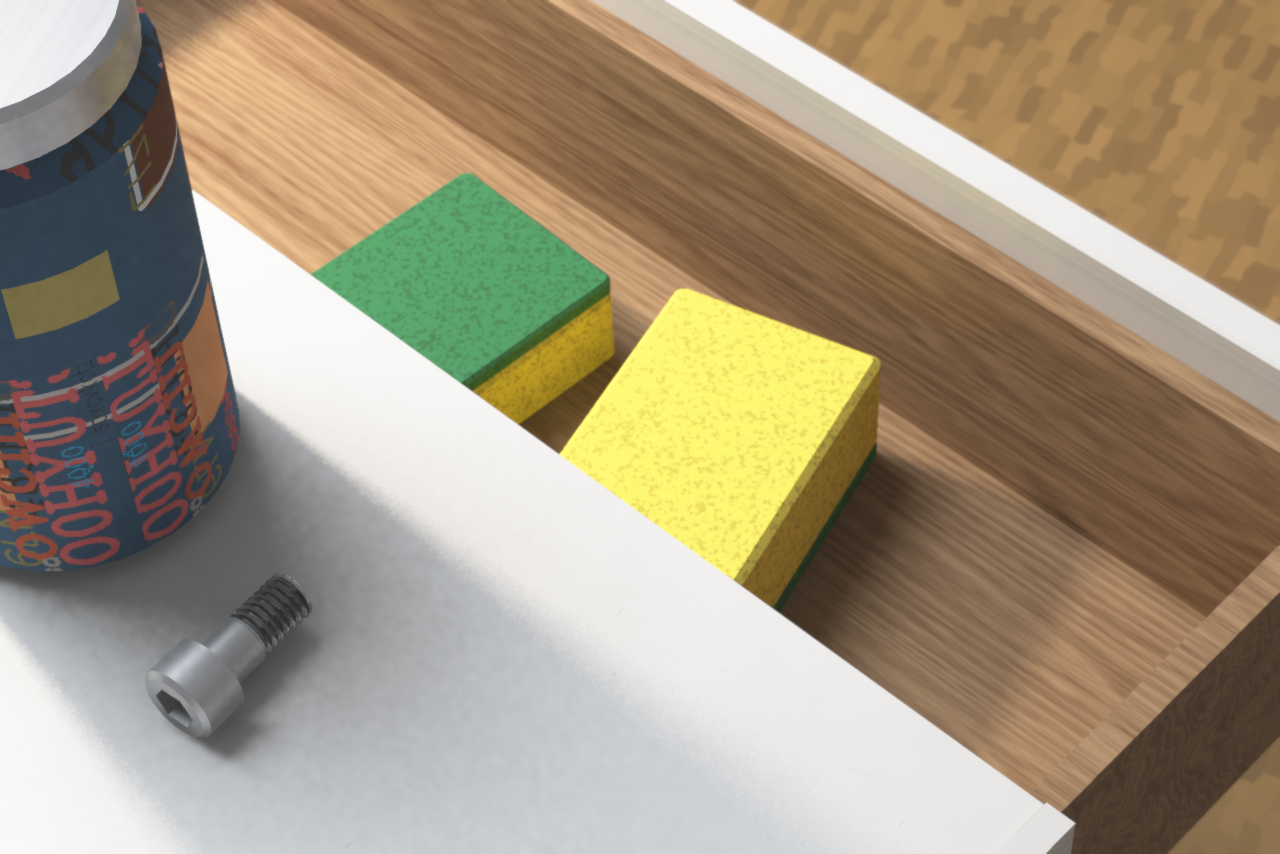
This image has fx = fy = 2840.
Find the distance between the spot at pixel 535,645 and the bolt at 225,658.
Looks like 6.7cm.
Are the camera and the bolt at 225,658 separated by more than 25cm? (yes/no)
Yes.
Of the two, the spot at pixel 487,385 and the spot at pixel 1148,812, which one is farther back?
Probably the spot at pixel 487,385.
